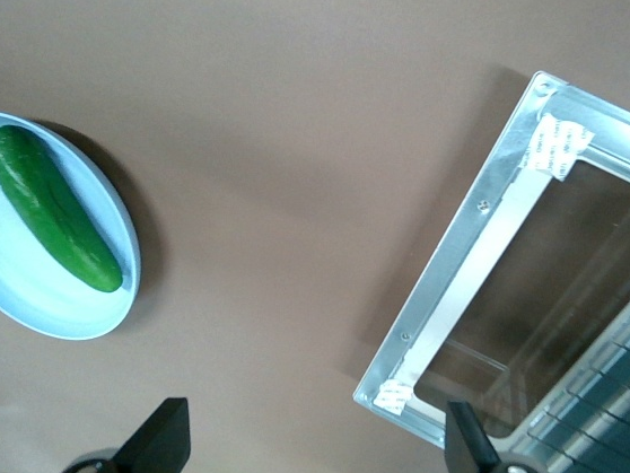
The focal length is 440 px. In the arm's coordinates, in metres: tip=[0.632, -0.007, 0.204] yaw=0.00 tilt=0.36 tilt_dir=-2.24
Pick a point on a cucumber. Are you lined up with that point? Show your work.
Cucumber: at (54, 211)
Spot straight below the gripper: (400, 215)
Error right in the image ≈ -0.295 m
Error up in the image ≈ 0.000 m
Image right, in the arm's axes = (cos(yaw), sin(yaw)) = (cos(0.00), sin(0.00)) = (1.000, 0.000)
Image up, in the arm's axes = (-sin(yaw), cos(yaw)) = (0.000, 1.000)
Move = error right × image right + error up × image up = -0.295 × (1.000, 0.000) + 0.000 × (0.000, 1.000) = (-0.295, 0.000) m
Target = tip + move = (0.632, -0.007) + (-0.295, 0.000) = (0.337, -0.007) m
Distance to move = √((-0.295)² + 0.000²) = 0.295 m
Lined up (within 0.02 m)? 0.295 ≥ 0.02, so no
